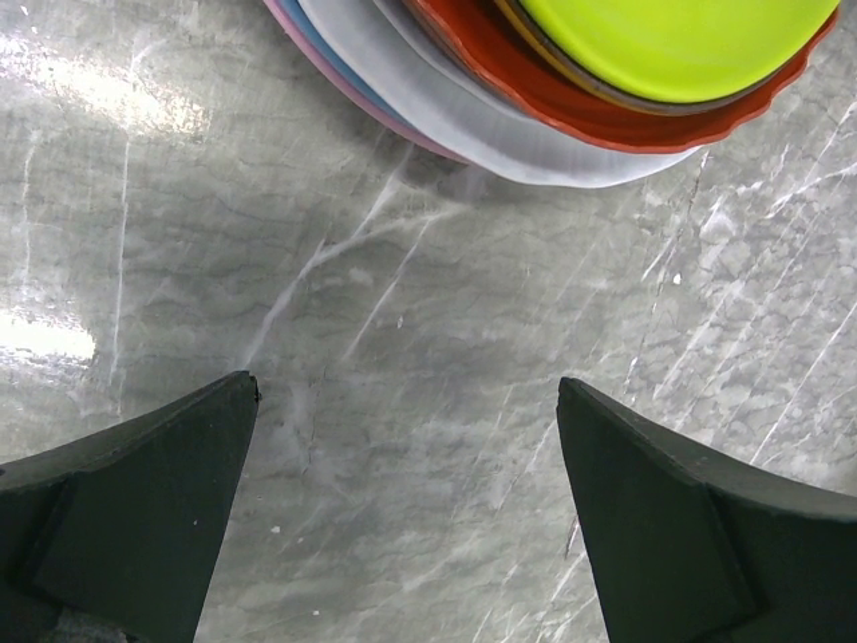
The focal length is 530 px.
Query: If you faced the camera, which of your ears, left or right, would be farther from the lime green plate at (662, 50)?
Result: right
Query: Which side of the image, left or right, is farther from the lime green plate at (662, 50)?
Result: left
